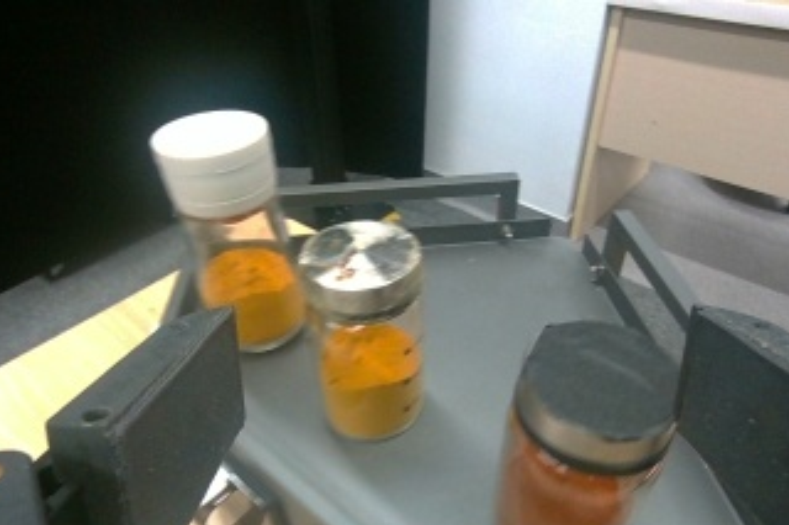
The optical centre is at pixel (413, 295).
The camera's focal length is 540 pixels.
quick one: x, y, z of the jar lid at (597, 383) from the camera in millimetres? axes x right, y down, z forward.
(68, 32, 199)
